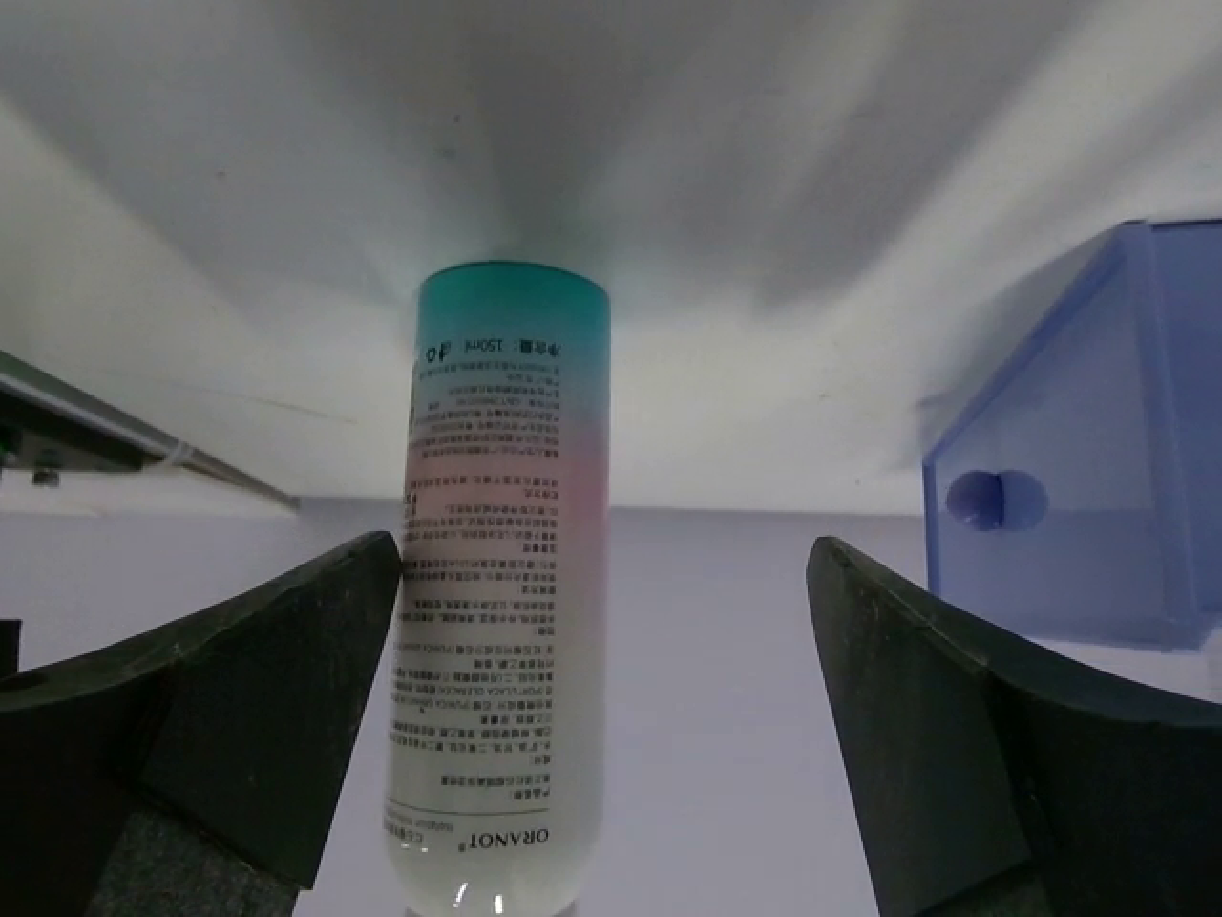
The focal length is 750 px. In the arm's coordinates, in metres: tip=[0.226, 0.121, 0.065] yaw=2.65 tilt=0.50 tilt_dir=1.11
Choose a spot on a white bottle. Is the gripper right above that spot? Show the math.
White bottle: at (493, 788)
Spot straight below the gripper: (598, 549)
Offset right in the image ~ -0.018 m
Offset up in the image ~ 0.011 m (measured parallel to the ground, though from here the point appears below the landing spot)
Image right, in the arm's axes = (cos(yaw), sin(yaw)) = (cos(2.65), sin(2.65)) = (-0.882, 0.472)
Image up, in the arm's axes = (-sin(yaw), cos(yaw)) = (-0.472, -0.882)
Move = offset right * image right + offset up * image up = -0.018 * (-0.882, 0.472) + 0.011 * (-0.472, -0.882) = (0.011, -0.018) m
Target = tip + move = (0.226, 0.121) + (0.011, -0.018) = (0.237, 0.103) m
Distance to move = sqrt(0.011**2 + (-0.018)**2) = 0.021 m
Lined up (within 0.02 m)? 0.021 >= 0.02, so no
